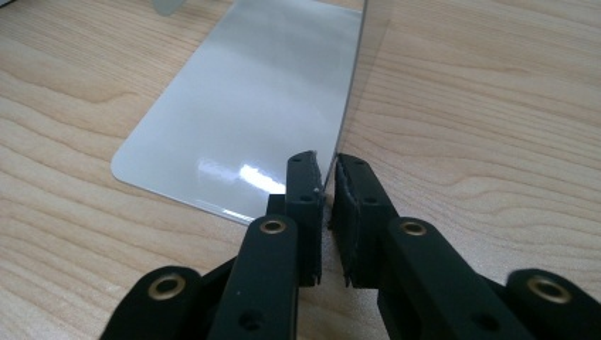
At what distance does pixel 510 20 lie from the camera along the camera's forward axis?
16.8cm

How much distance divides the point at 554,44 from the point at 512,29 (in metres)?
0.022

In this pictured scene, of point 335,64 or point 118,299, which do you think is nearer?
point 118,299

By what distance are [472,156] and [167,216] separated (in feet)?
0.396

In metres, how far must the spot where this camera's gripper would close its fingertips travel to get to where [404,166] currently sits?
0.035

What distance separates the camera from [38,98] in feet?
0.469

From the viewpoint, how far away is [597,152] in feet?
0.409

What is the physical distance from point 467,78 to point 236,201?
0.399 ft

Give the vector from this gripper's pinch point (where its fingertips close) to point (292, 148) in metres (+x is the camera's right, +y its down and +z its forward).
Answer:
(-0.012, -0.015, 0.014)

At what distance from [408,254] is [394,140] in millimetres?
75

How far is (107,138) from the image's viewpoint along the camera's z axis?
13.1 centimetres

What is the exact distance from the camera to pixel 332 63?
152mm

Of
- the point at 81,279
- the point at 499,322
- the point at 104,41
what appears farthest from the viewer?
the point at 104,41

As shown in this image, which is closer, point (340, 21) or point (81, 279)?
point (81, 279)

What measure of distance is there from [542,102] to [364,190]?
115 millimetres

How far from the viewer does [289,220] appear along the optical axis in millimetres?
72

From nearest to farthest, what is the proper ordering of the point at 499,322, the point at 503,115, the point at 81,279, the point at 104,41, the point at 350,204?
the point at 499,322
the point at 350,204
the point at 81,279
the point at 503,115
the point at 104,41

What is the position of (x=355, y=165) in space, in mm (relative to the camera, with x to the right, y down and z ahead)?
(17, -1, 93)

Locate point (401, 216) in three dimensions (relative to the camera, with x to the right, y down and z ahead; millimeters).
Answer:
(37, 17, 111)

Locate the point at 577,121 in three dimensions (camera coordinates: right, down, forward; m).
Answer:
(0.120, -0.021, 0.133)

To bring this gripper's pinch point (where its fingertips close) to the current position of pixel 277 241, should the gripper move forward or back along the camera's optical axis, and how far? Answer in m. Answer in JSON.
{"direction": "back", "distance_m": 0.047}

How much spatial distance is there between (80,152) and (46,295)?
0.056 metres

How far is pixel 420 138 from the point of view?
129mm

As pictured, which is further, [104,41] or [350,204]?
[104,41]

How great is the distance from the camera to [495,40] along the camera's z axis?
160mm

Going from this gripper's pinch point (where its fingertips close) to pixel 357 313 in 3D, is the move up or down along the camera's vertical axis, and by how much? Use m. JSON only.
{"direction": "down", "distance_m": 0.038}

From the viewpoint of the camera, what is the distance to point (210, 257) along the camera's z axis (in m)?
0.104
